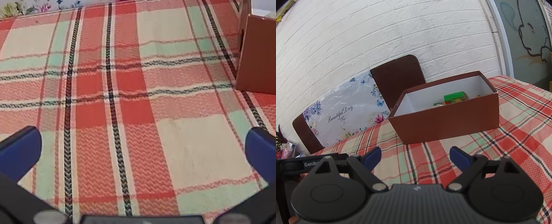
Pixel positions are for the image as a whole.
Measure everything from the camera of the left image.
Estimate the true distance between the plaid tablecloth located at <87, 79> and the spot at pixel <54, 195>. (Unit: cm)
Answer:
Approx. 14.9 cm
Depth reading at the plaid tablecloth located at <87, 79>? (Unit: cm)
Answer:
Approx. 36.1 cm
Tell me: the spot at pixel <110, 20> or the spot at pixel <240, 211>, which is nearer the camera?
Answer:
The spot at pixel <240, 211>
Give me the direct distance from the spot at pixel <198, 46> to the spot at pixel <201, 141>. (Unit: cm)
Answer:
Approx. 15.0 cm
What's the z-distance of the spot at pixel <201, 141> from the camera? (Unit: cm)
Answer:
Approx. 29.8 cm
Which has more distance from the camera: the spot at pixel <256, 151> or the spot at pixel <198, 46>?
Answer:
The spot at pixel <198, 46>
